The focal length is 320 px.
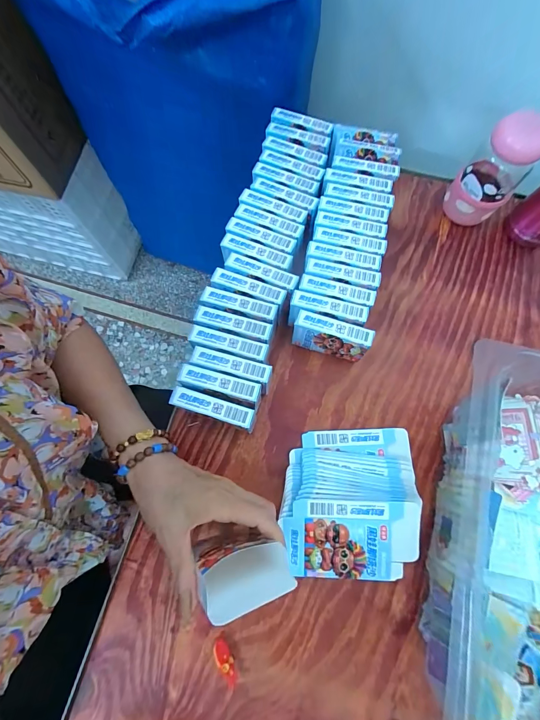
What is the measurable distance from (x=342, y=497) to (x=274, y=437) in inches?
4.10

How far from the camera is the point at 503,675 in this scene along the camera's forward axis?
0.242 m

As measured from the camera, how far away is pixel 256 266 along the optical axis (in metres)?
0.391

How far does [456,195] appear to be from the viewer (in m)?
0.453

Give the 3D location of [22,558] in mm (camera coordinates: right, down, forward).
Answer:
(-219, 176, 279)

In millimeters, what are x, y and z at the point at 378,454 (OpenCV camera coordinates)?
(131, 114, 384)

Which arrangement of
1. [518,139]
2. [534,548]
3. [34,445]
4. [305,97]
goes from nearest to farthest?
[34,445] → [534,548] → [518,139] → [305,97]

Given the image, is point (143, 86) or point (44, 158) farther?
point (44, 158)

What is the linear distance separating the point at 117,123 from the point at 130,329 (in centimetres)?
59.6

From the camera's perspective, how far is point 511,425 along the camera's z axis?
1.055ft

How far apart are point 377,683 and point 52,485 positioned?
1.244 feet

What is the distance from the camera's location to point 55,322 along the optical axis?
319mm

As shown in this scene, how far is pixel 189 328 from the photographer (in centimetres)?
111.6

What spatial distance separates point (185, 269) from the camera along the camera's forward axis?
1.181 meters

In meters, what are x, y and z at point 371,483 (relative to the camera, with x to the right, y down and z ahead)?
(0.116, 0.140, 0.358)

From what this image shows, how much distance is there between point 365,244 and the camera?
0.399m

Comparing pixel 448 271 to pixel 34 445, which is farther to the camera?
pixel 448 271

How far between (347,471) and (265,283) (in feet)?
0.797

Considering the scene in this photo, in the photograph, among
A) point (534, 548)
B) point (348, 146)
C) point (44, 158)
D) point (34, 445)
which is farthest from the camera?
point (44, 158)

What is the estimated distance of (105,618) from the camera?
33.9cm

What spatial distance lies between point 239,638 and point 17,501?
0.870ft

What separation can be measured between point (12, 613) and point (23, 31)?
2.836 ft

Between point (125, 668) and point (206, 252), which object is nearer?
point (125, 668)
